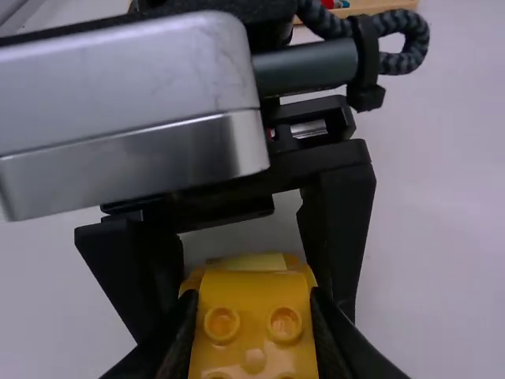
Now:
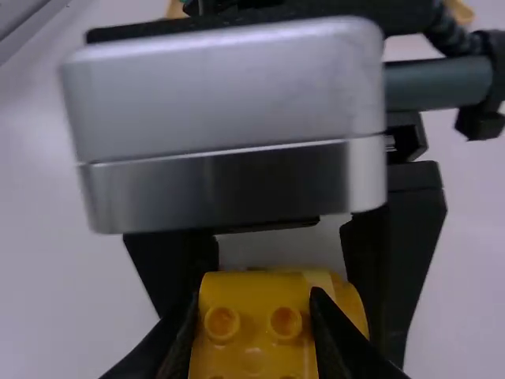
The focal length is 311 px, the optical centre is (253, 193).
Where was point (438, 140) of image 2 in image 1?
[391, 117]
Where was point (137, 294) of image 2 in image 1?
hidden
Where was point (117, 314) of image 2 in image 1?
[96, 316]
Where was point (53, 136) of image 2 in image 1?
hidden
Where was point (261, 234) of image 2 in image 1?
[229, 224]
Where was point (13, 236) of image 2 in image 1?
out of view
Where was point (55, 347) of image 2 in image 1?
[38, 355]
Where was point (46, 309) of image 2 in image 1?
[27, 321]
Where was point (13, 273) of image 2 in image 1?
out of view
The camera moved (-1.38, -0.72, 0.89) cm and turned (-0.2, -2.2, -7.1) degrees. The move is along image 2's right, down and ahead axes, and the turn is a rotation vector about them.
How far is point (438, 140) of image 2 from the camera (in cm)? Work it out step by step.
Match in image 1: (391, 117)
Lens distortion: small
Corrected for the turn = (391, 117) rotated by (0.2, 2.2, 7.1) degrees = (414, 133)
Parallax in x = 414 - 438 = -24 px
Pixels from centre = 414 - 253 = 161 px
Depth = (focal length * move right - pixels from centre * move ahead) / parallax = (311 * (-1.38) - 161 * 0.89) / (-24) = (-429.18 - 143.29) / (-24) = -572.47 / (-24) = 23.9 cm
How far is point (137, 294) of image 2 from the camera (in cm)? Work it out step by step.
Match in image 1: hidden, so can't triangulate
Estimated depth ~ 15.4 cm
